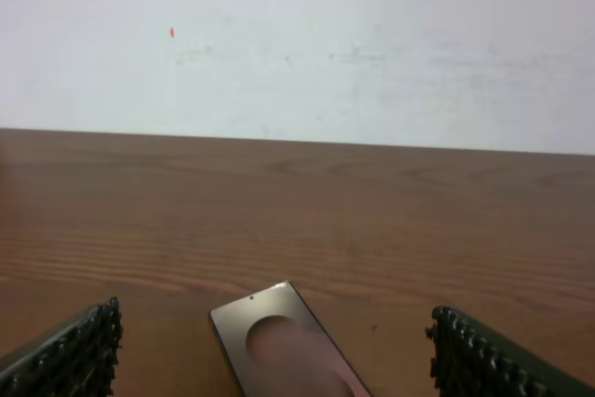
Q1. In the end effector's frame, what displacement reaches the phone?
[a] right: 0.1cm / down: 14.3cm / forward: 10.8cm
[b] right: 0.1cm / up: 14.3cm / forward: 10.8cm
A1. [a]

